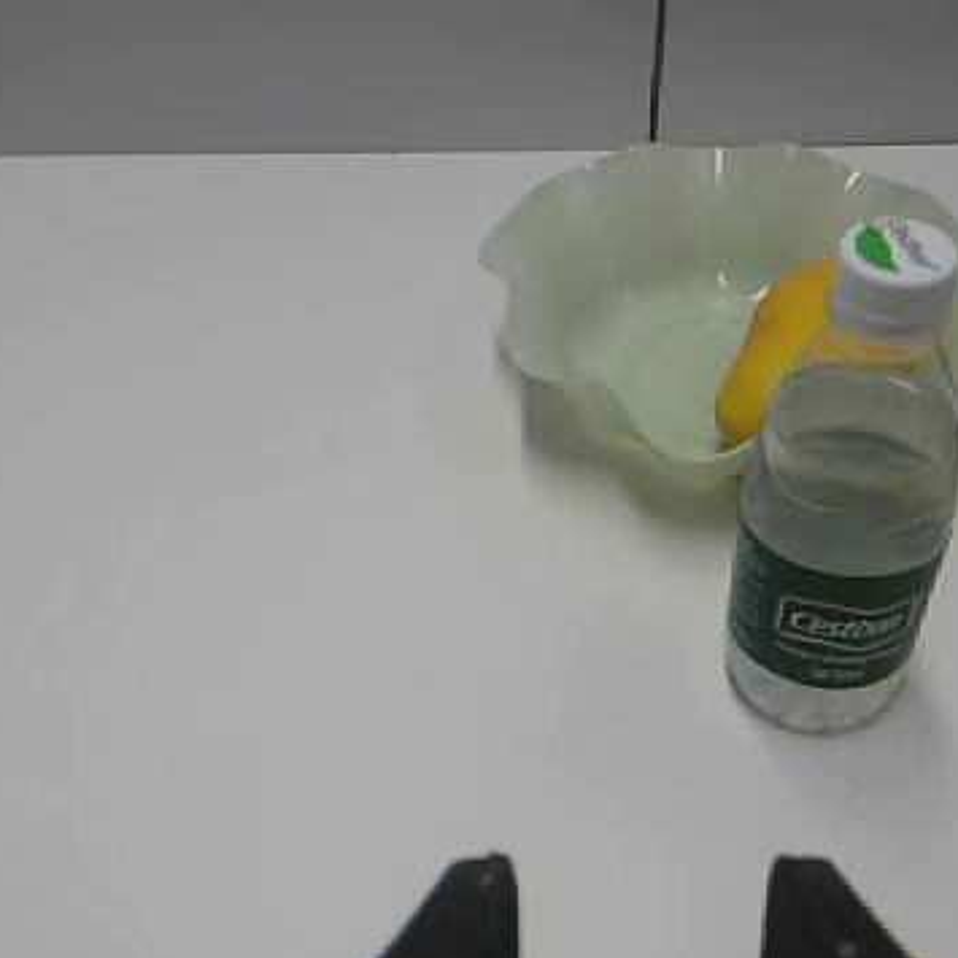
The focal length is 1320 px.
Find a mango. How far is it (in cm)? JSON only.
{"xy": [789, 317], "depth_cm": 52.6}
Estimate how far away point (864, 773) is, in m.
0.431
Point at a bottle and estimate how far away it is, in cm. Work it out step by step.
Position in the image: (856, 460)
Endpoints: (754, 455), (955, 496)
Size in pixels = sqrt((955 - 754)^2 + (496 - 455)^2) = 205 px
Real size: about 5.8 cm
Distance = focal length * real size / size in pixels = 1320 * 5.8 / 205 = 37.3 cm
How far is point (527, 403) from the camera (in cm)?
55.5
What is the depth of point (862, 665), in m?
0.415
